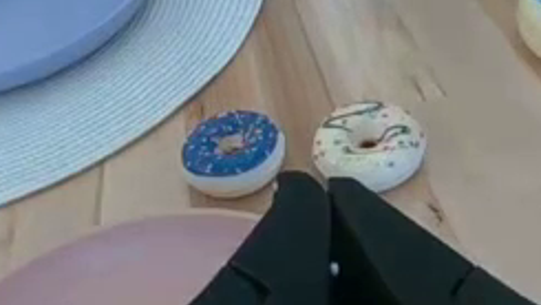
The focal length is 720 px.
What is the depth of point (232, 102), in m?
0.382
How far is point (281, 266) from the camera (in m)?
0.076
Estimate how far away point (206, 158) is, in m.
0.327
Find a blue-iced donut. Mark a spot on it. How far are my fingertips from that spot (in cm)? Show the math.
Where the fingertips would meet: at (326, 202), depth ≈ 10.9 cm
Blue-iced donut: at (232, 155), depth ≈ 32.4 cm
Forward = object depth - fingertip depth = 32.4 - 10.9 = 21.5 cm
Right of the fingertips ≈ -2.1 cm
Down from the fingertips ≈ 1.6 cm
Total distance = √(forward² + right² + down²) = √(21.5² + (-2.1)² + 1.6²) = 21.7 cm
